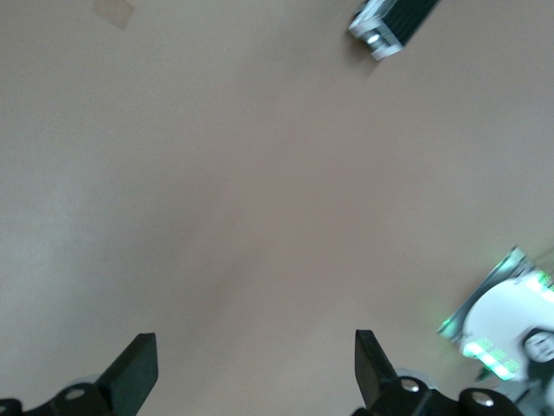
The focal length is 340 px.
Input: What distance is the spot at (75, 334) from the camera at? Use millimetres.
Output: Seen from the camera, the spot at (75, 334) lies at a depth of 394mm.
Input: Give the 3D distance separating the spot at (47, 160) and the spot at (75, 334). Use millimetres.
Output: The estimated distance from the spot at (75, 334) to the spot at (47, 160) is 209mm.
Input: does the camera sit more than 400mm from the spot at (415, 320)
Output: yes
